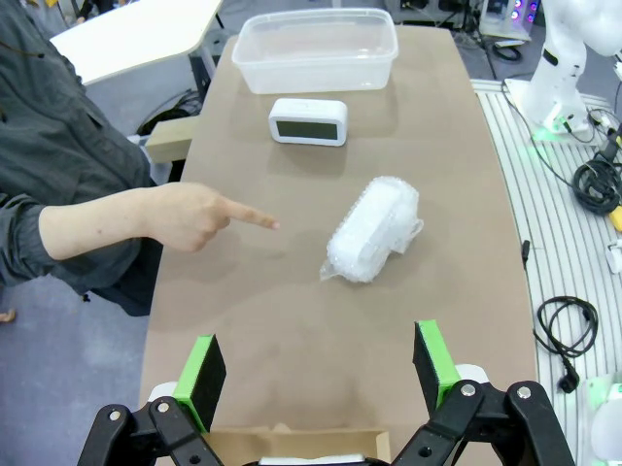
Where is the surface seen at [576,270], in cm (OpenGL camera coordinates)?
(56.5, -6.8, -61.1)

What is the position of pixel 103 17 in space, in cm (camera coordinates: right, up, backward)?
(-91.9, 96.4, -112.9)

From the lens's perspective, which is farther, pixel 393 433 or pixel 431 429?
pixel 393 433

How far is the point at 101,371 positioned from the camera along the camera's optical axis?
1413 mm

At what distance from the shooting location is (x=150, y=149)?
1.61m

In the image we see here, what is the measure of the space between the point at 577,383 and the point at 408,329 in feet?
1.24

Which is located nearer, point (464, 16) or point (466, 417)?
point (466, 417)

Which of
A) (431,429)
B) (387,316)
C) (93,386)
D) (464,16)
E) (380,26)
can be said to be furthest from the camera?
(464,16)

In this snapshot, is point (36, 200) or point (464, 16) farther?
point (464, 16)

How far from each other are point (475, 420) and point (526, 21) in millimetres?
3225

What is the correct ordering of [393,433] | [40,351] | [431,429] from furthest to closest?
[40,351] > [393,433] > [431,429]

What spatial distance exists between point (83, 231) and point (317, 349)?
1.161 ft

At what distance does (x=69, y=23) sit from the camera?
2.65 m

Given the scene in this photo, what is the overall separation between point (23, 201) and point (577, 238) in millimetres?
1058

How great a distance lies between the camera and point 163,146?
159.5cm

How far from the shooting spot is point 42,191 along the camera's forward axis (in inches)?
18.71

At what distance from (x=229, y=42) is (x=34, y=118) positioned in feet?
1.87

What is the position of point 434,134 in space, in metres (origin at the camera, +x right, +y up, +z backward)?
(0.229, 0.198, -0.626)

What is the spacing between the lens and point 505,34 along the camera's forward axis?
2103 mm

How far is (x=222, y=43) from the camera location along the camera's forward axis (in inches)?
65.35

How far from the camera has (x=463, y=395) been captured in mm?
89

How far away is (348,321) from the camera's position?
1.618ft

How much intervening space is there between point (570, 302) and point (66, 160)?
3.268 feet
